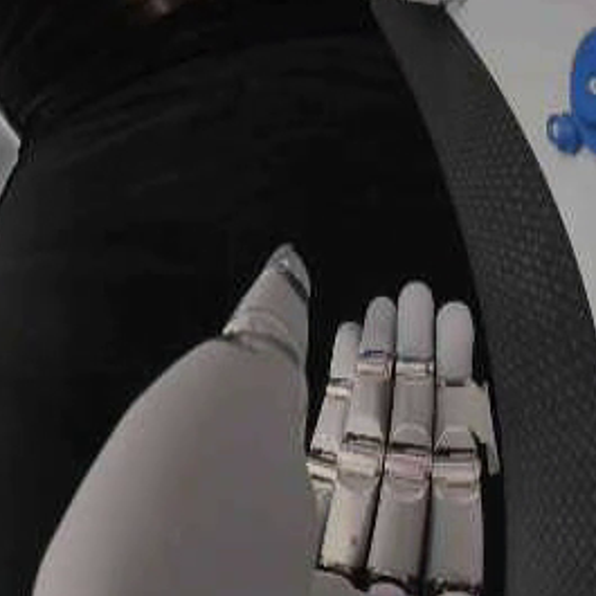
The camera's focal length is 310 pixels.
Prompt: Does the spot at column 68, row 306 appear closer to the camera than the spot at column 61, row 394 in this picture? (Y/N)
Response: N

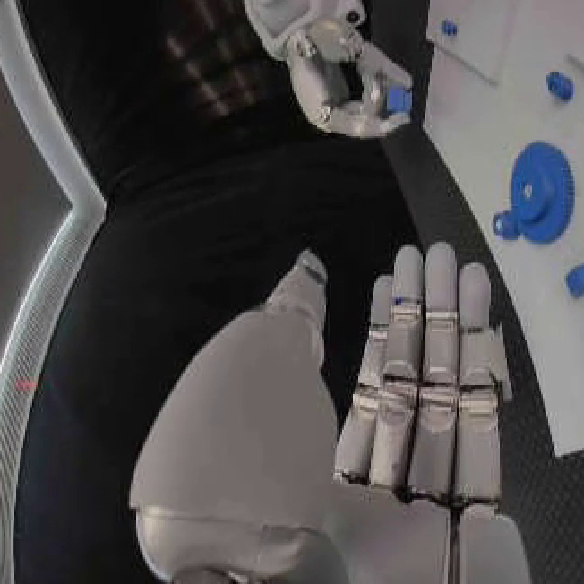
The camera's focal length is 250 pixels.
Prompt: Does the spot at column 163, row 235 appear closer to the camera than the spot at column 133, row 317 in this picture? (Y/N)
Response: N

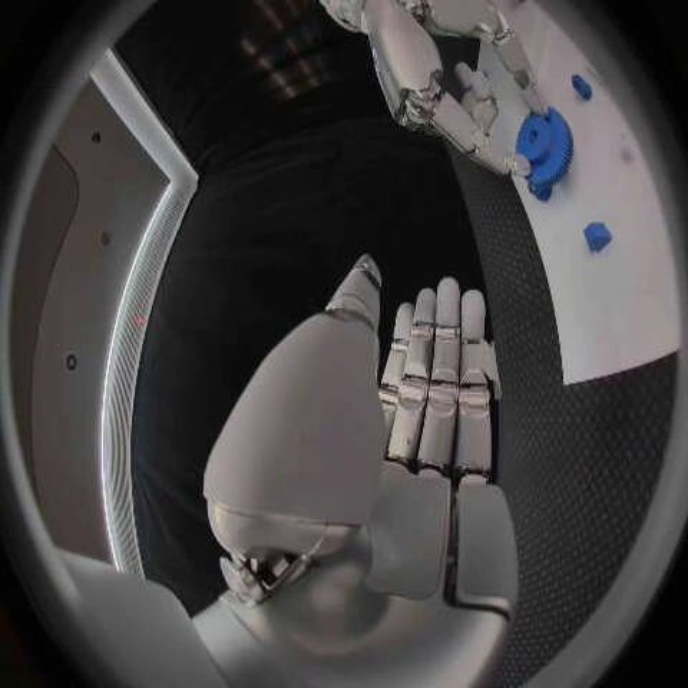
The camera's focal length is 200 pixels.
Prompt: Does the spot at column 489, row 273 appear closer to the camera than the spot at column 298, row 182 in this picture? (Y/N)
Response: Y

